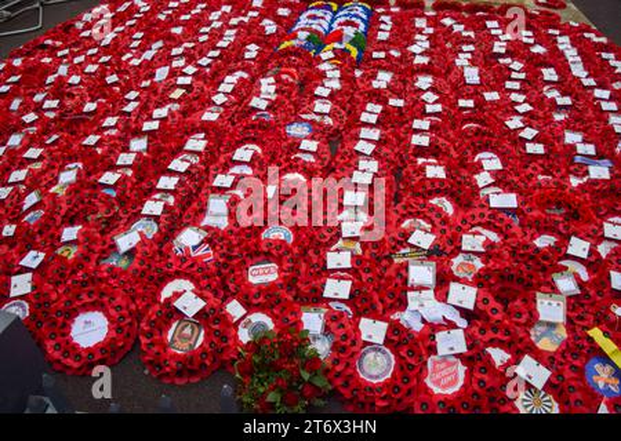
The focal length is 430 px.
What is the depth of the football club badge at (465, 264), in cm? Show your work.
Opposite edges: (450, 265), (483, 265)
Physical span ≈ 23.5 cm
Apparent span = 483 - 450 = 33 px
Distance = focal length * physical span / apparent span = 430 * 23.5 / 33 = 306.2 cm
